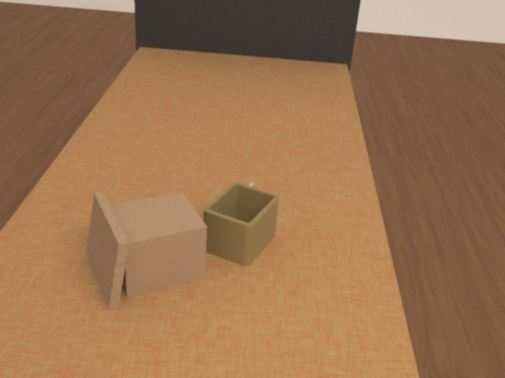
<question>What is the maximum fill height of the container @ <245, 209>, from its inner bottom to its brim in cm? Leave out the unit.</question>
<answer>6</answer>
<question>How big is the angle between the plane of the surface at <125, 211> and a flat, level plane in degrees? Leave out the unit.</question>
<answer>0</answer>
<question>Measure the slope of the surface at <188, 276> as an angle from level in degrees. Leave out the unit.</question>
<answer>90</answer>
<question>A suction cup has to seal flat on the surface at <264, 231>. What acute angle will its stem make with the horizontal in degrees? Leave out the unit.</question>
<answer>0</answer>
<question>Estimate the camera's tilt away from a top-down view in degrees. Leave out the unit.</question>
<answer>59</answer>
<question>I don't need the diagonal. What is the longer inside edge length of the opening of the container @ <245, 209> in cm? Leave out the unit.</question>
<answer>9</answer>
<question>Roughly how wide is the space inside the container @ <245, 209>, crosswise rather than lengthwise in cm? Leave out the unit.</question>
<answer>7</answer>
